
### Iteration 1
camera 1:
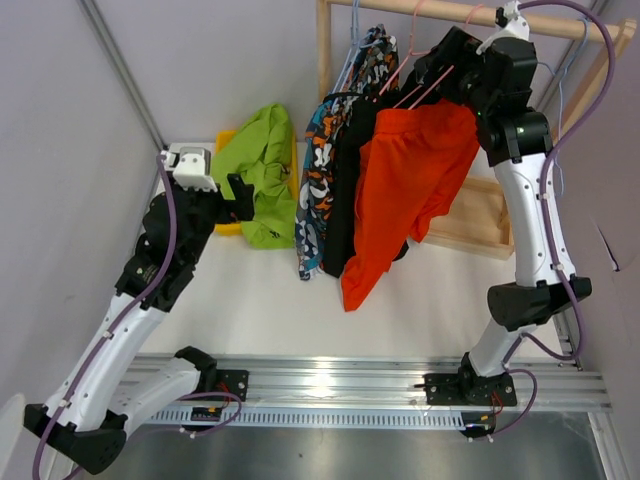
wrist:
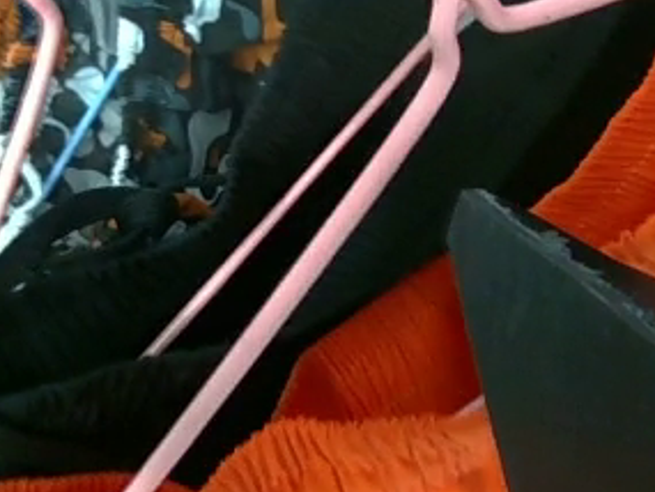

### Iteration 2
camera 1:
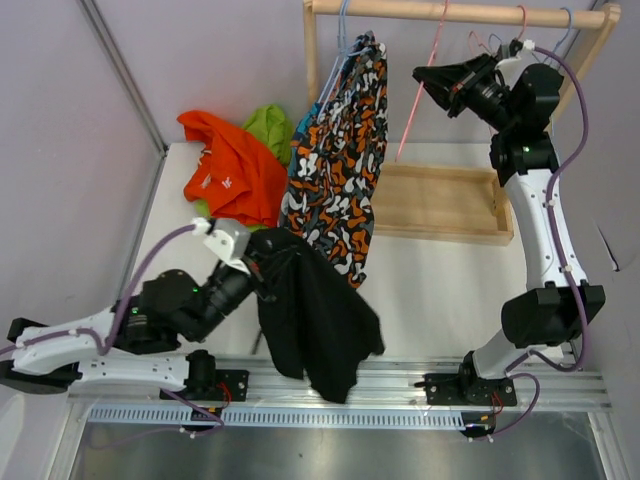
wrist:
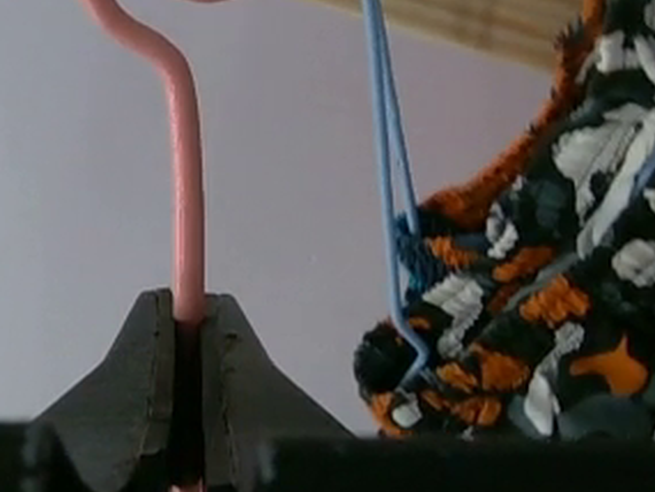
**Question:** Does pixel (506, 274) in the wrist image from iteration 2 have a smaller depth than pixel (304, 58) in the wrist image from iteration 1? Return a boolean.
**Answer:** false

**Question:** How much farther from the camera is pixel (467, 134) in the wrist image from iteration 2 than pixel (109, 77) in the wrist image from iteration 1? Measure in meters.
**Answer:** 0.601 m

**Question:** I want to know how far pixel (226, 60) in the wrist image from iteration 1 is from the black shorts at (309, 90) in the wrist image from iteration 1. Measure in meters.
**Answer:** 0.093 m

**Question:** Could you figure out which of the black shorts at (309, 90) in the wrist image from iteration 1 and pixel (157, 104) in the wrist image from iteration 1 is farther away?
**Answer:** pixel (157, 104) in the wrist image from iteration 1

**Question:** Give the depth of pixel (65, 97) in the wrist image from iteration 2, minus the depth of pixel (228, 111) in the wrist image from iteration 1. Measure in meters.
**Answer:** 0.467 m

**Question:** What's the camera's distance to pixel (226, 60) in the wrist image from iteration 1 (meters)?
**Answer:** 0.343 m

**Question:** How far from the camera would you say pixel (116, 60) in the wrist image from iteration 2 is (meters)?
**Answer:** 0.825 m

